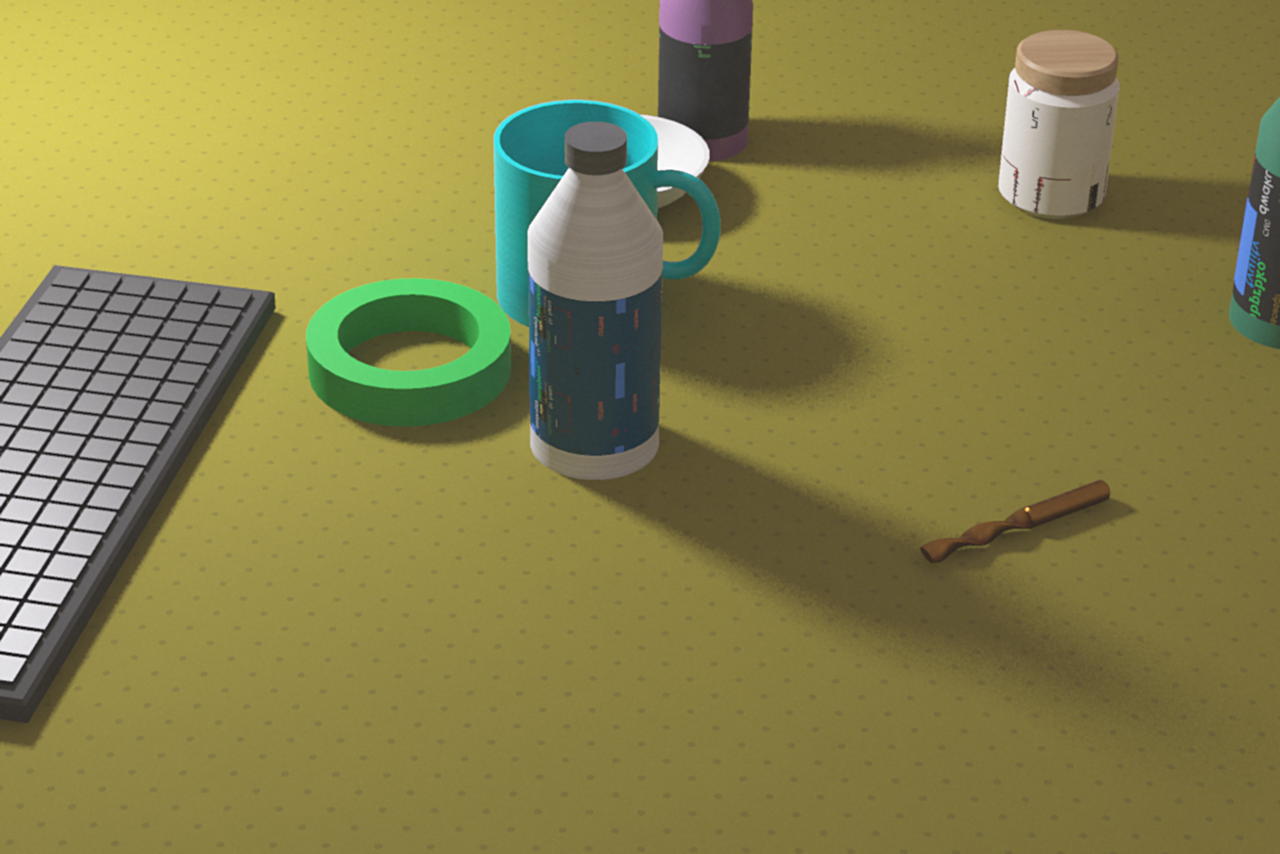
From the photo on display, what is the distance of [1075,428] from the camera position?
1401mm

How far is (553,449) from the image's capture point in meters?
1.355

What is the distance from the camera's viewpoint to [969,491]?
1.353m

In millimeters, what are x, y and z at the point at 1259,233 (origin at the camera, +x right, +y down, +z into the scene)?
(335, -105, 1441)

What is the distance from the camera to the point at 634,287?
1299 millimetres

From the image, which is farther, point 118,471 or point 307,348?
point 307,348

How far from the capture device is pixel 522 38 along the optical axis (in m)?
1.766

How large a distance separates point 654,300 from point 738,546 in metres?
0.128

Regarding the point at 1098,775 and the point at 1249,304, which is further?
the point at 1249,304

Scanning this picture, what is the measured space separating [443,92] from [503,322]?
315 millimetres

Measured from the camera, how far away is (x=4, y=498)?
1309 mm

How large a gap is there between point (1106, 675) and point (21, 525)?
0.524 metres

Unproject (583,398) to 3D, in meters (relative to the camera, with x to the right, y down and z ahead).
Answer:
(-0.028, -0.014, 1.329)

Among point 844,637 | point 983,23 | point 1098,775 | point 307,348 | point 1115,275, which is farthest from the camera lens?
point 983,23

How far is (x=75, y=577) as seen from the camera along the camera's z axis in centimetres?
125.8

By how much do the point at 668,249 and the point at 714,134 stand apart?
0.365 ft

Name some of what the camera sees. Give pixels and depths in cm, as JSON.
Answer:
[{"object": "jar", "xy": [1059, 124], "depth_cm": 153.8}]

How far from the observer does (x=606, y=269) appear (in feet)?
4.221
